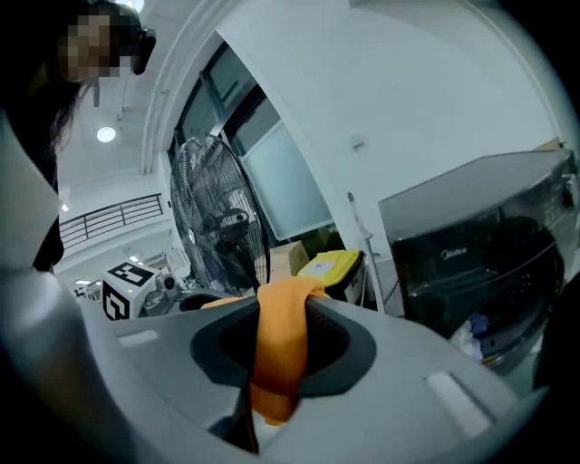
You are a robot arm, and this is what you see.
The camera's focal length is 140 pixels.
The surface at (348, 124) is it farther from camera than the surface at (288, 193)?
No

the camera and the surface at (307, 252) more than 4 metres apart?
No

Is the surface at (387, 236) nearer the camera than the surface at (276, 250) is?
Yes

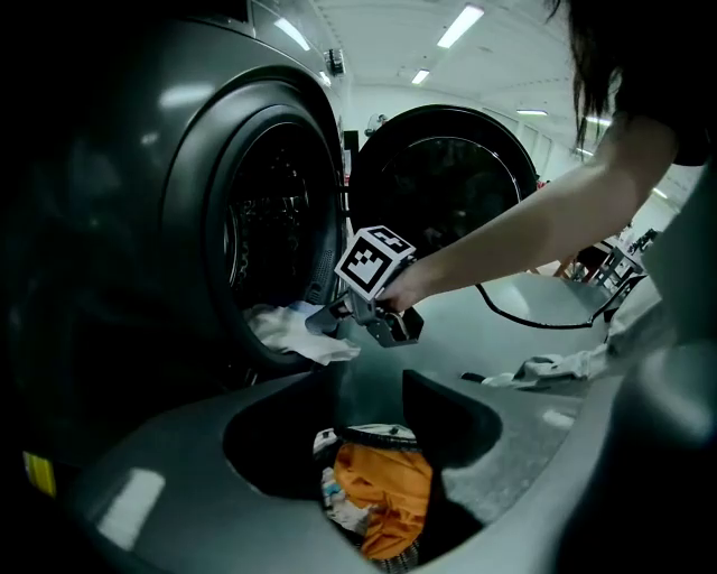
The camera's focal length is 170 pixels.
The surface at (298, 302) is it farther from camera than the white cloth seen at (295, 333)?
Yes

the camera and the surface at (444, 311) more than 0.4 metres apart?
Yes

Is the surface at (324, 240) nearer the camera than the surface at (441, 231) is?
No

